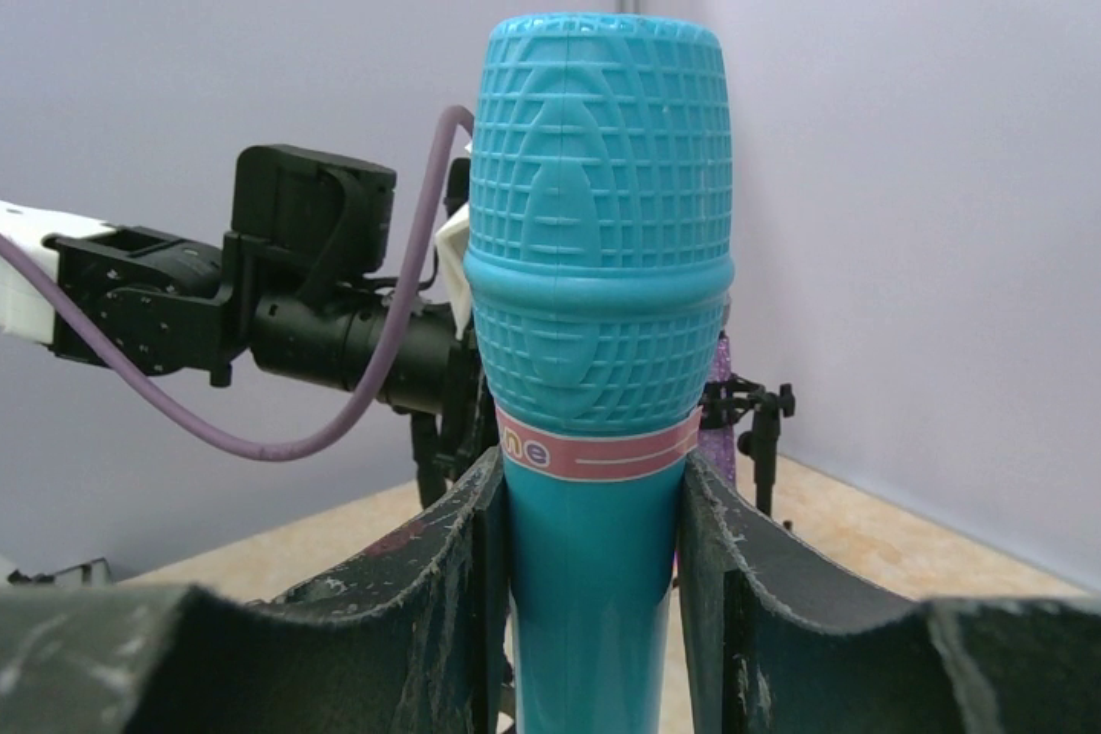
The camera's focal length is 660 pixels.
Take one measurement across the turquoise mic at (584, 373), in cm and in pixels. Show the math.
Physical size ≈ 3.7 cm
Endpoints: (487, 373), (707, 373)
Size in the image = 707 - 487 = 220 px
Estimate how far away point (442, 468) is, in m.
0.337
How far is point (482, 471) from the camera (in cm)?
12.5
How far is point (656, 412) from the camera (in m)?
0.110
